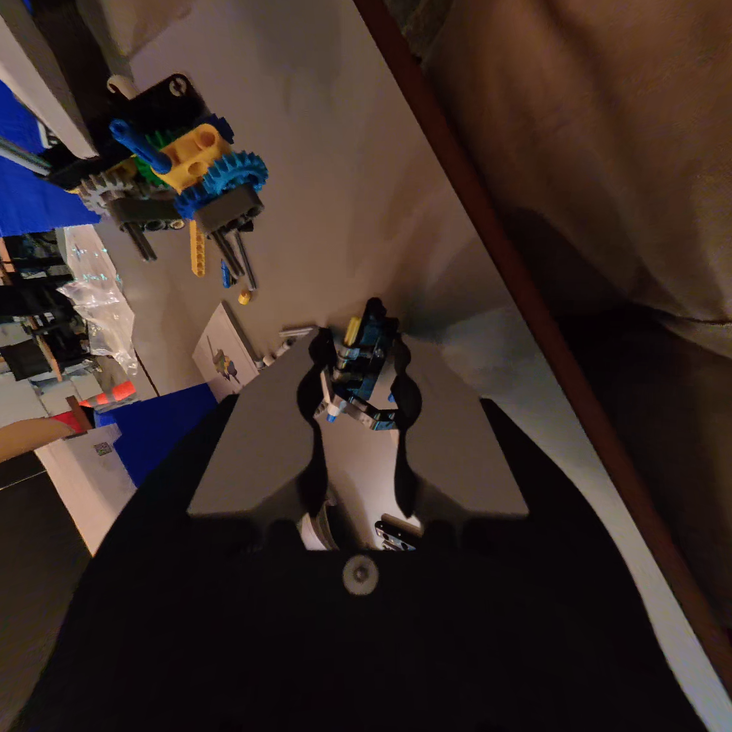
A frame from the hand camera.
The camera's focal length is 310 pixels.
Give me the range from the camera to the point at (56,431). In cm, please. Roughly 39 cm.
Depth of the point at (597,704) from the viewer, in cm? Roughly 4 cm.
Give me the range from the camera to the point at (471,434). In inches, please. Roughly 3 in.
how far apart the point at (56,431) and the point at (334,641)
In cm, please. Roughly 52 cm.
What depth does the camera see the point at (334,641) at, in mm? Roughly 43 mm.
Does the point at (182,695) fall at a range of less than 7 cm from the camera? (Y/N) Y.
